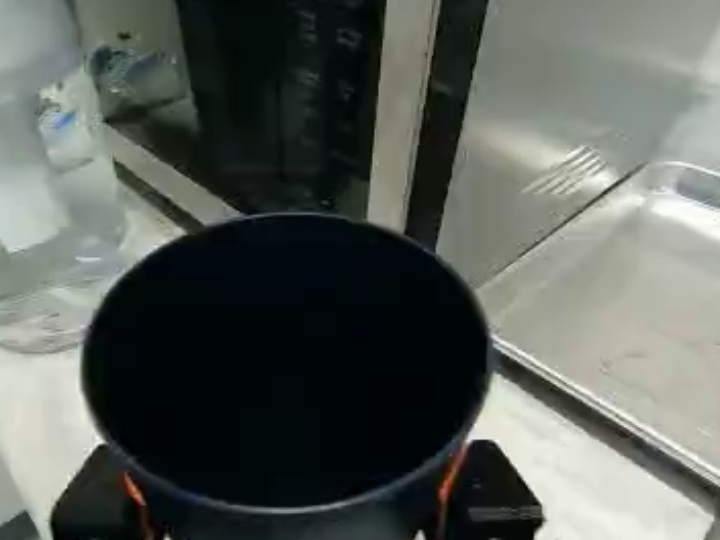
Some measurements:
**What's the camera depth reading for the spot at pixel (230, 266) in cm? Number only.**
14.1

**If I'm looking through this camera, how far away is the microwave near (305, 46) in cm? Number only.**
22.2

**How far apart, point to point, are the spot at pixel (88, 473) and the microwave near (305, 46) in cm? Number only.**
18.9

